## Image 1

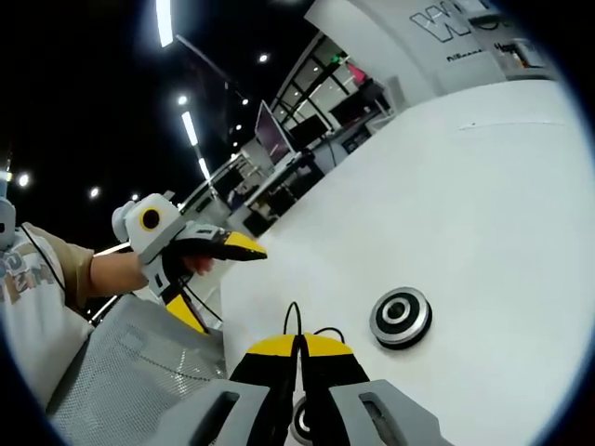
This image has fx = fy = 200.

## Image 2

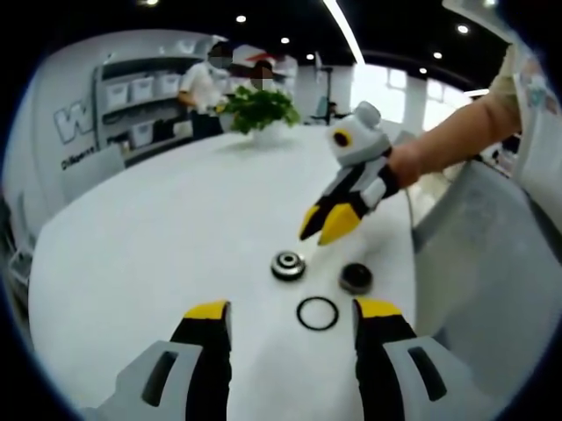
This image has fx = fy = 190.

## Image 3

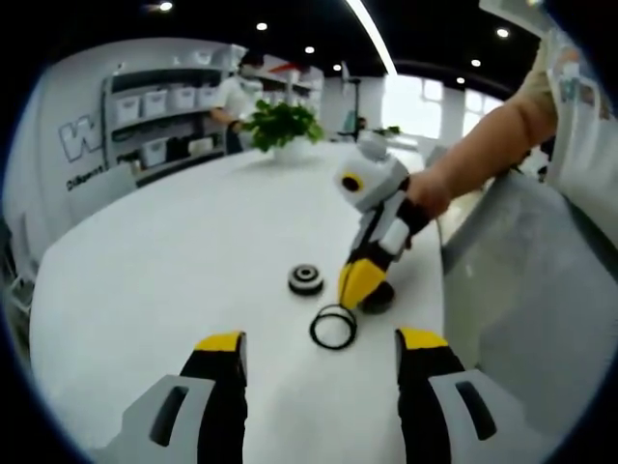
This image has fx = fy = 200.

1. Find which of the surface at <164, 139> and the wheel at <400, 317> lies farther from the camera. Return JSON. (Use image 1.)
{"answer": "surface at <164, 139>"}
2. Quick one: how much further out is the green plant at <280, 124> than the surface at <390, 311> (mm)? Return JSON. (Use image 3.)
{"answer_mm": 510}
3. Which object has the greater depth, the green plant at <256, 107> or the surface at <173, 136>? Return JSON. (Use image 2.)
{"answer": "surface at <173, 136>"}
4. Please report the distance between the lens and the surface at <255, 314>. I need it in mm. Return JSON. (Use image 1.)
{"answer_mm": 259}
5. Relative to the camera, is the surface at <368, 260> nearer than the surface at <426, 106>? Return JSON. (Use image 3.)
{"answer": true}
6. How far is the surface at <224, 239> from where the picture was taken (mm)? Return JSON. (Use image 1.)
{"answer_mm": 198}
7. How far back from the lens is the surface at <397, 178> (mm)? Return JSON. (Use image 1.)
{"answer_mm": 291}
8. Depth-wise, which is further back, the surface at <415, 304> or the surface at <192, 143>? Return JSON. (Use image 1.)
{"answer": "surface at <192, 143>"}
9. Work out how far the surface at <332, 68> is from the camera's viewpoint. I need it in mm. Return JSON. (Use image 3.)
{"answer_mm": 3893}
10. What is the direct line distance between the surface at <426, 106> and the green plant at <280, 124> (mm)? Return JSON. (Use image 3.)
{"answer_mm": 4736}
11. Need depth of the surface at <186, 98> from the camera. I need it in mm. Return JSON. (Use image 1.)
{"answer_mm": 1686}
